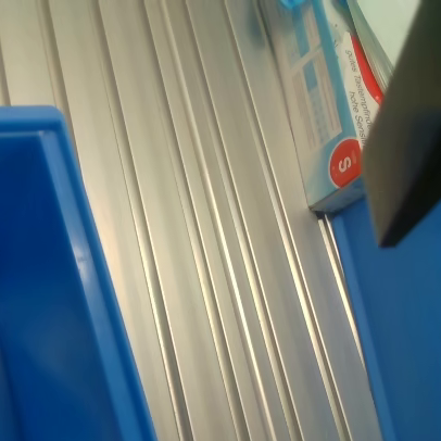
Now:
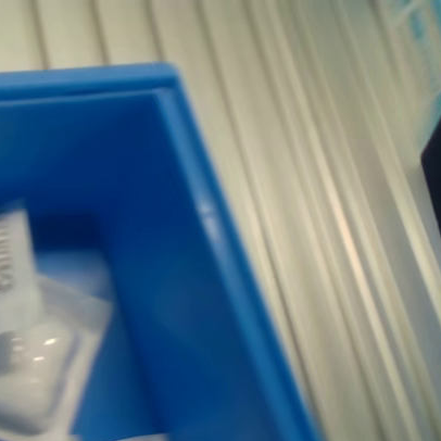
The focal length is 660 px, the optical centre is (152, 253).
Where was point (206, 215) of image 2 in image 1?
[80, 260]
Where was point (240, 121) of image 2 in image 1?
[135, 159]
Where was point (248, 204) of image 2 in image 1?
[138, 243]
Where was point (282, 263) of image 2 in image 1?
[169, 303]
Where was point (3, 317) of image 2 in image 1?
out of view
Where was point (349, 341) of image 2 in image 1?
[228, 382]
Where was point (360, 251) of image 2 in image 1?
[244, 293]
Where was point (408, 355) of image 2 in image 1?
[284, 397]
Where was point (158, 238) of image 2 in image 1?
[35, 280]
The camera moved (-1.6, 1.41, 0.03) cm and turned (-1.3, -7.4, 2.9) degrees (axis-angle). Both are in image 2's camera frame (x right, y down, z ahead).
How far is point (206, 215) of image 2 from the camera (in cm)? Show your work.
Same point in image 1: (80, 260)
Lens distortion: small
Without the rotation = (80, 260) rotated by (1.3, 7.4, -2.9) degrees = (166, 246)
Shift in x = 166 - 206 = -40 px
Pixels from centre = 166 - 152 = 14 px
Depth = (focal length * move right - pixels from centre * move ahead) / shift = (660 * (-1.6) - 14 * 0.03) / (-40) = (-1056 - 0.42) / (-40) = -1056.42 / (-40) = 26.4 cm
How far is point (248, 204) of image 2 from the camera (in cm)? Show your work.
Same point in image 1: (138, 243)
Lens distortion: small
Without the rotation = (138, 243) rotated by (1.3, 7.4, -2.9) degrees = (223, 226)
Shift in x = 223 - 248 = -25 px
Pixels from centre = 223 - 152 = 71 px
Depth = (focal length * move right - pixels from centre * move ahead) / shift = (660 * (-1.6) - 71 * 0.03) / (-25) = (-1056 - 2.13) / (-25) = -1058.13 / (-25) = 42.3 cm
